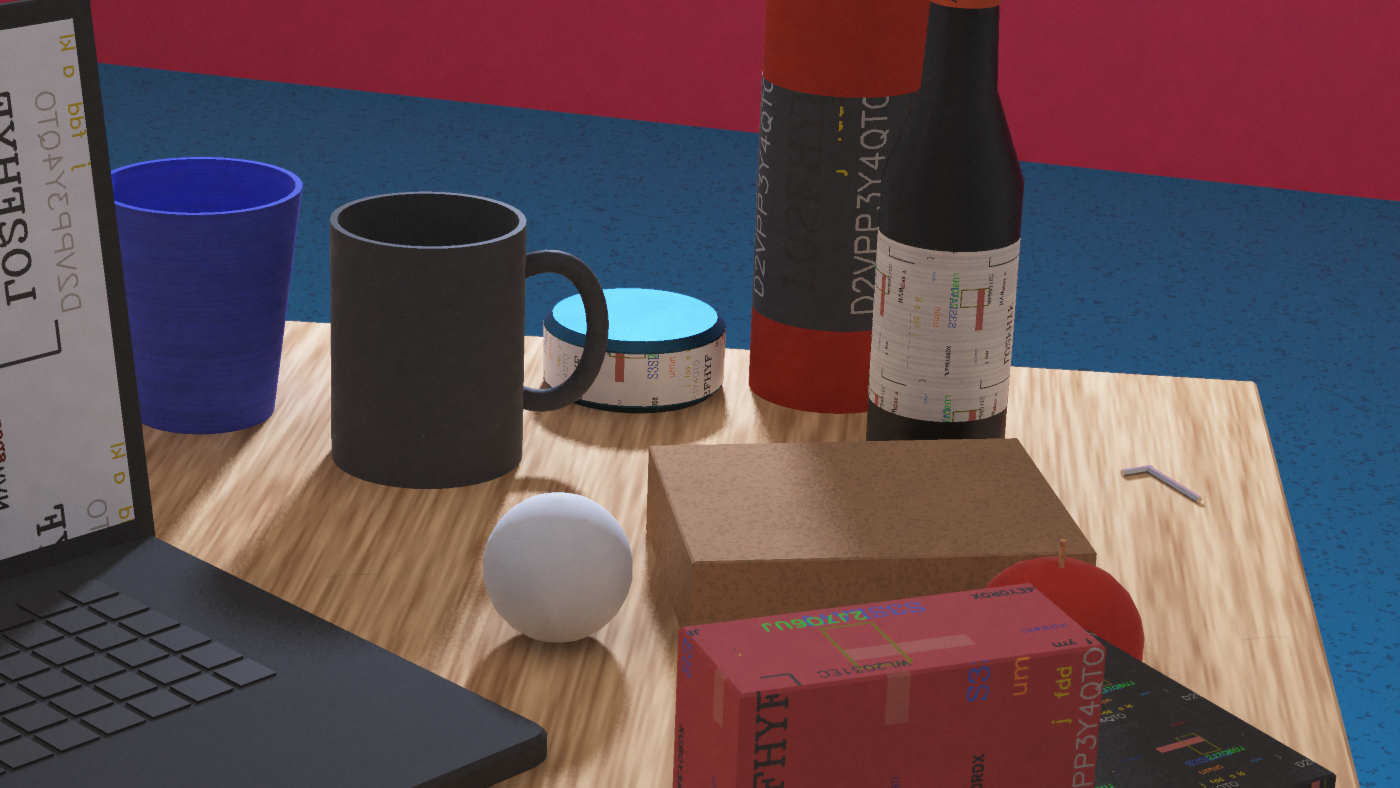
The estimated distance from the mug seen at (x=440, y=338) to the ball seen at (x=558, y=567) is 183 mm.
From where the picture was taken, the box seen at (x=844, y=522) is about 1166 mm away.
Out of the can seen at (x=642, y=351) and point (x=73, y=44), closest to the camera is point (x=73, y=44).
In the real scene, the can seen at (x=642, y=351) and the box seen at (x=844, y=522) are separated by 228 mm, point to point.
The ball seen at (x=558, y=567) has a depth from the camera of 1112 mm.
Of point (x=386, y=670) and the mug seen at (x=440, y=338), nearest the camera position is point (x=386, y=670).
Of point (x=743, y=546) and point (x=654, y=429), the one with the larger depth is point (x=654, y=429).
From where the picture was taken, point (x=10, y=491) is about 1147 mm away.
